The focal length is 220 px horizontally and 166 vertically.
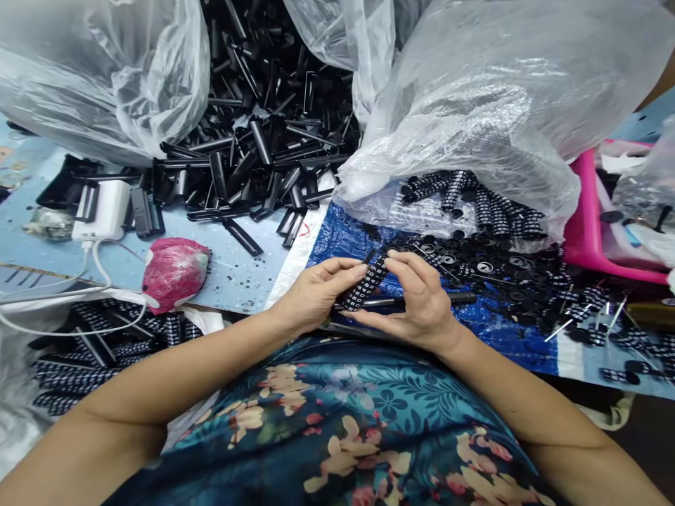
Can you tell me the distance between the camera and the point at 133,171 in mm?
432

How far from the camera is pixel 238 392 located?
24.7 centimetres

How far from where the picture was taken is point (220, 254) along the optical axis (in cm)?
37.8

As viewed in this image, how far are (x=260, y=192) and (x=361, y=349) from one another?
0.36 m

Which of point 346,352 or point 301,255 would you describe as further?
point 301,255

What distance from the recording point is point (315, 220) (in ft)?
1.25

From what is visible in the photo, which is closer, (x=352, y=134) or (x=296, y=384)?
(x=296, y=384)

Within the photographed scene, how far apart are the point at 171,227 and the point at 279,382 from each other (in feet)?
1.24

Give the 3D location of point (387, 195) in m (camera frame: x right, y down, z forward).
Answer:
(0.093, -0.141, 0.406)

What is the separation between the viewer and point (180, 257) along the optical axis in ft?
1.07

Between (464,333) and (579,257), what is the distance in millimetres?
256

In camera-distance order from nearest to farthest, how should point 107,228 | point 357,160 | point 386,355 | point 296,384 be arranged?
point 357,160
point 296,384
point 386,355
point 107,228

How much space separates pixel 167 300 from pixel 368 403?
31.0 centimetres

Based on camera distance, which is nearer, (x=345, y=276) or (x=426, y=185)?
(x=345, y=276)

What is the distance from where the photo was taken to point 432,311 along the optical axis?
218 mm

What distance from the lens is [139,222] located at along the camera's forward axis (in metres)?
0.38

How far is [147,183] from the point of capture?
16.05 inches

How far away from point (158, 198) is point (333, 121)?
0.37 metres

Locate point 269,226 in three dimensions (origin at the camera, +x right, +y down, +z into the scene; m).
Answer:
(-0.122, -0.064, 0.395)

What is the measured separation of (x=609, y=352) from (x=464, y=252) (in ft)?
0.97

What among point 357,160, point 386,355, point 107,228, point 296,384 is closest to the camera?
point 357,160

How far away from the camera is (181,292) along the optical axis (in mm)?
320

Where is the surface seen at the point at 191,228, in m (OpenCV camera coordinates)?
(-0.259, -0.058, 0.390)
